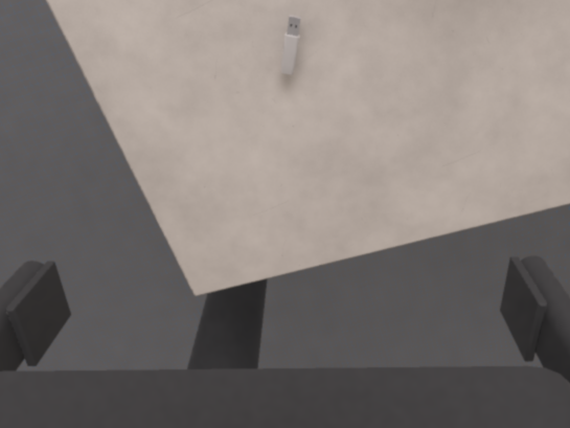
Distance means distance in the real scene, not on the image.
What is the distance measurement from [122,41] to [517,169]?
322 millimetres

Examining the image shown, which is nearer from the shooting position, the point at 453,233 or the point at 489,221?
the point at 489,221

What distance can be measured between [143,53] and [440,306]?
1.410 meters

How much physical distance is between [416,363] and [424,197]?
4.680 ft

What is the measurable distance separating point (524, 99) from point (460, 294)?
1.284 meters

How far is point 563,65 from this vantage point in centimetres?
37.0

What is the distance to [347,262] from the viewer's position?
1.518m

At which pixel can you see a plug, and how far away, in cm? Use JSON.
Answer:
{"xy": [291, 45], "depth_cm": 35.9}

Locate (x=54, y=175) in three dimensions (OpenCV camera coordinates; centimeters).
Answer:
(-61.0, -10.2, 141.6)

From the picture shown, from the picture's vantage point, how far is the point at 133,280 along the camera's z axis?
1.574 metres

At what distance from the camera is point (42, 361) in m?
1.740

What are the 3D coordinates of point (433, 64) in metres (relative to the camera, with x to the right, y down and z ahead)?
(0.111, -0.111, 0.374)

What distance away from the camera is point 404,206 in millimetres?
431

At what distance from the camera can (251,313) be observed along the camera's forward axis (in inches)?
28.30

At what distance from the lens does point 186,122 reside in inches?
15.86

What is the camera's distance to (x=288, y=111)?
1.297 feet
